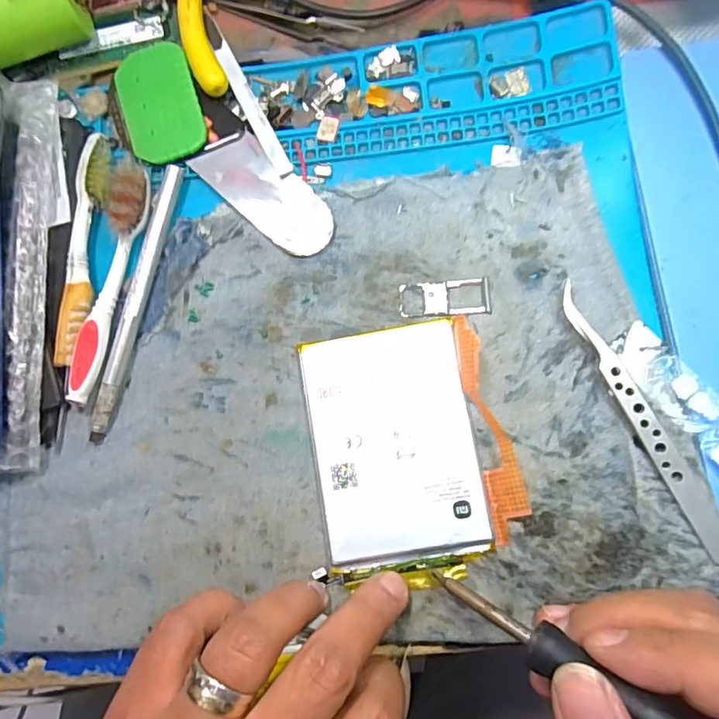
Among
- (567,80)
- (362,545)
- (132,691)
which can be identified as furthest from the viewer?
(567,80)

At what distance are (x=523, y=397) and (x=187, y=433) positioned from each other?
5.62 inches

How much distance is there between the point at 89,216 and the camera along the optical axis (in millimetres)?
238

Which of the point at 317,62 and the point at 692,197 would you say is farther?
the point at 317,62

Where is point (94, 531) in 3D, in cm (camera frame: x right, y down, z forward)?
(-11.0, 7.1, 22.0)

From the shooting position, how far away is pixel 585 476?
0.207 m

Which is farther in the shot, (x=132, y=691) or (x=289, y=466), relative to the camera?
(x=289, y=466)

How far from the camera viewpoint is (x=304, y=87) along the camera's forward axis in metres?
0.248

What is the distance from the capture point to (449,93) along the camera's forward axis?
9.44 inches

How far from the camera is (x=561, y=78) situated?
0.761 feet

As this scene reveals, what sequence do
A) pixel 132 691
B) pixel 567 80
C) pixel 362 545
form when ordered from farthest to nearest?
pixel 567 80
pixel 362 545
pixel 132 691

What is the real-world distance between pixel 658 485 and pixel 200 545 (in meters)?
0.182

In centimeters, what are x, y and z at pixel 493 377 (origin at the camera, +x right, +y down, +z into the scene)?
(5.6, 0.8, 22.1)

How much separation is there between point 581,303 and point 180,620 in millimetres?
194

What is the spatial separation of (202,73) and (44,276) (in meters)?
0.115

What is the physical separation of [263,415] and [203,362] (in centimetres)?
3.6

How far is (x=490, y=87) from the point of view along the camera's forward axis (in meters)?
0.237

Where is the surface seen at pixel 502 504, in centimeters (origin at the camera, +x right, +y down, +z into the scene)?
(5.6, 5.6, 20.6)

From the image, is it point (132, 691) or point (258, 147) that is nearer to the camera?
point (132, 691)

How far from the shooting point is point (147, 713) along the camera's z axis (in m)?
0.166

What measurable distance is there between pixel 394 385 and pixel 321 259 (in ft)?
0.214

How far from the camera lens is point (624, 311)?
0.216m

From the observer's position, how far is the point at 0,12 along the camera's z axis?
228 mm
